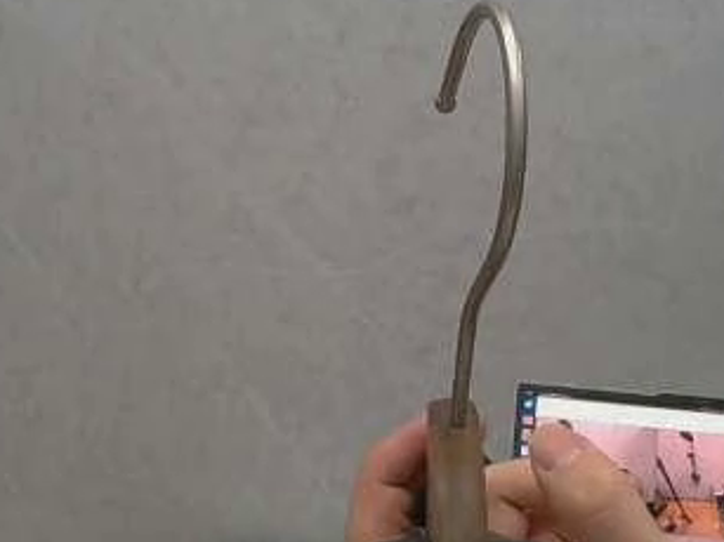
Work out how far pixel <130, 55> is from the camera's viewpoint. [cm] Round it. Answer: 107 centimeters
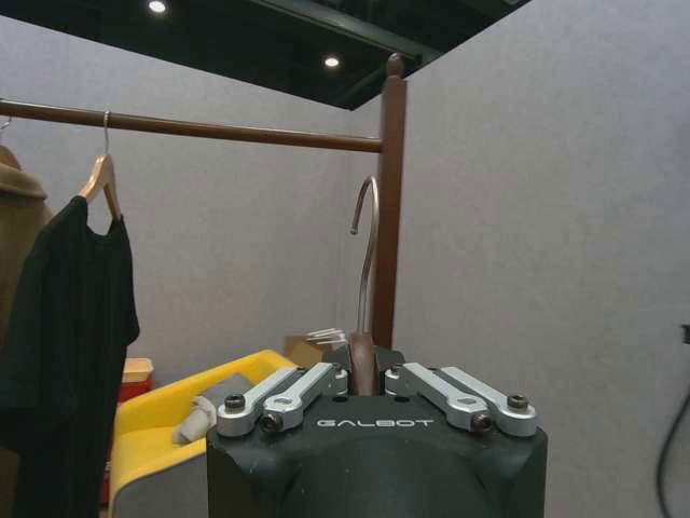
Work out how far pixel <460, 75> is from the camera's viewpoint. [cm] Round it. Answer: 142 centimeters
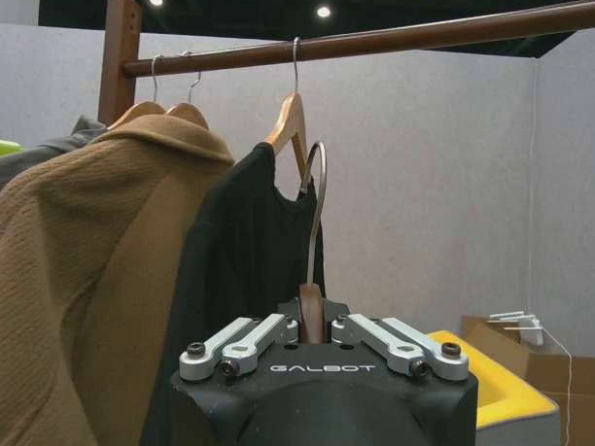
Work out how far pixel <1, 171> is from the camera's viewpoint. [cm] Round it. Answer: 38 centimeters
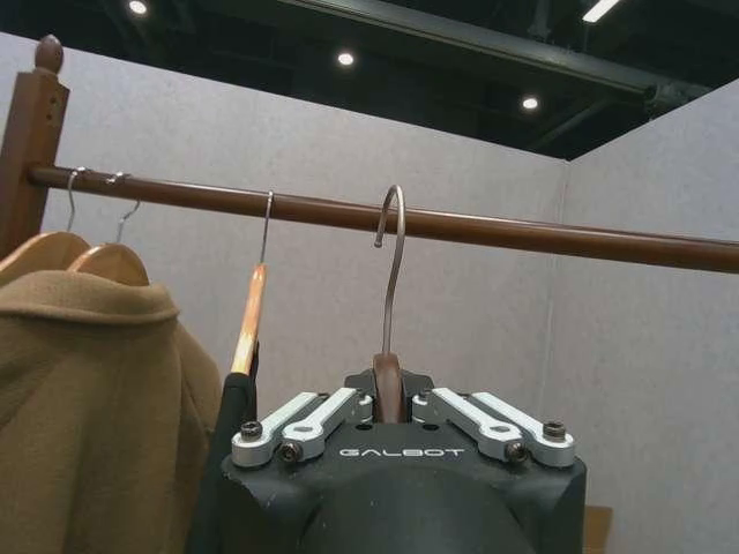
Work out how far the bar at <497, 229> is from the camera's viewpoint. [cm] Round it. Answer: 38 centimeters
